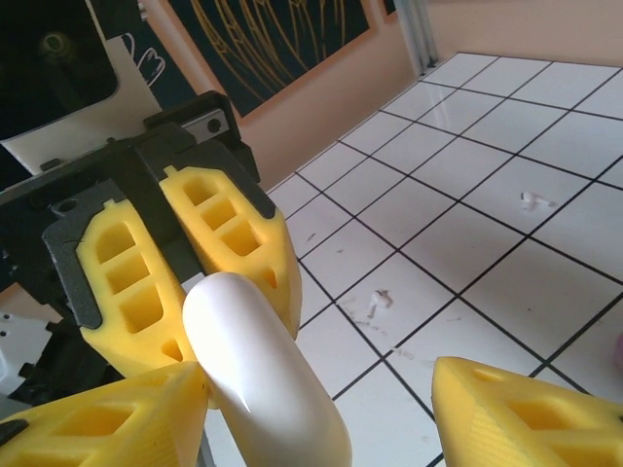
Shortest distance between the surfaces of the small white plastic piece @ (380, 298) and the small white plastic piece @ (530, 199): 18 cm
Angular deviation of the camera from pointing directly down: 52 deg
